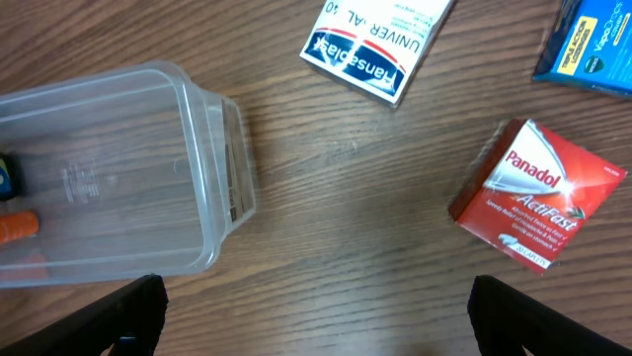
**Question:** How far across, left or right, is the red box at pixel x=540, y=186 from the jaws in centimeters? Tell me briefly.
**Answer:** About 15.4 centimeters to the right.

**Question:** Determine if the blue box at pixel x=587, y=55 is positioned left of the end effector.
**Answer:** no

**Question:** Say how far the tool tip is from the orange cylindrical tube at pixel x=18, y=223. [centimeters] Answer in a sentence.
**Answer:** Distance is 38.7 centimeters.

**Question:** how far forward along the gripper's pointing direction is the blue box at pixel x=587, y=55 relative to the finger tips
[centimeters] Answer in a sentence.
**Answer:** It's 14.7 centimeters.

